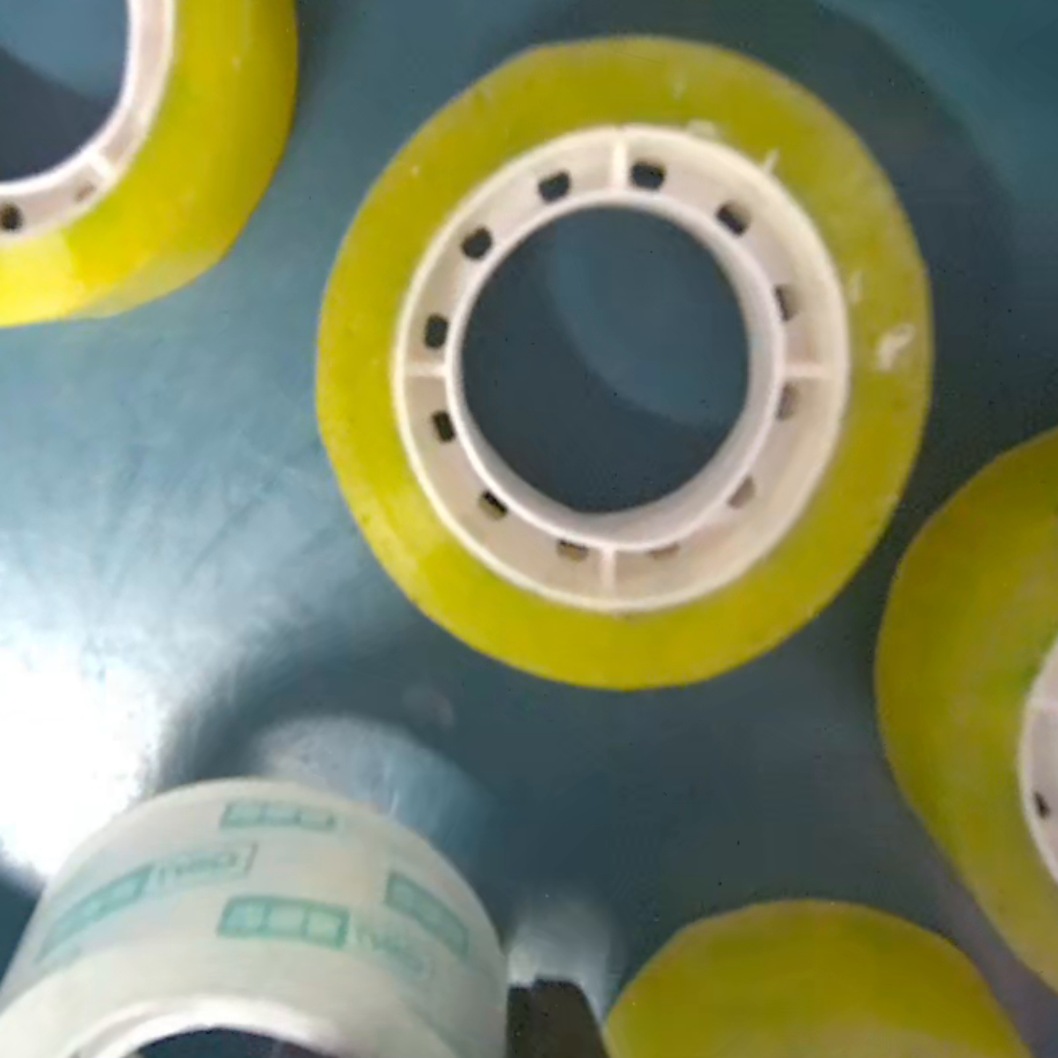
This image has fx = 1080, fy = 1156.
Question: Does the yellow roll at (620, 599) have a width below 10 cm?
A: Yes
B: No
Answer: A: Yes

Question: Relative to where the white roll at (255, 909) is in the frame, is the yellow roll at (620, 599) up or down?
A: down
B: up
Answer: B: up

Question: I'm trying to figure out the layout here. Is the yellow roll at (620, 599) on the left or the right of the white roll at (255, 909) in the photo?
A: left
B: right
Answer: B: right

